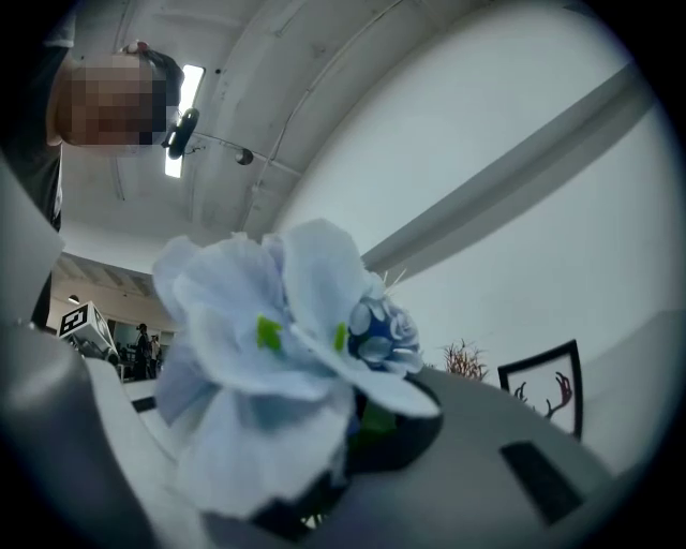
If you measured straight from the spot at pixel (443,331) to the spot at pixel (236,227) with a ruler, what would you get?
approx. 335.0 cm
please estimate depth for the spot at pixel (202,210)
approx. 214.7 cm
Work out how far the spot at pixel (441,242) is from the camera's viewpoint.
approx. 63.7 cm
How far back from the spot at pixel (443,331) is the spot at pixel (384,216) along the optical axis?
approx. 15.9 cm
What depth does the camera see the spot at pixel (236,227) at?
approx. 271.4 cm
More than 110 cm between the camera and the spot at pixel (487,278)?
no
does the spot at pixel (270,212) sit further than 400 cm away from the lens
no
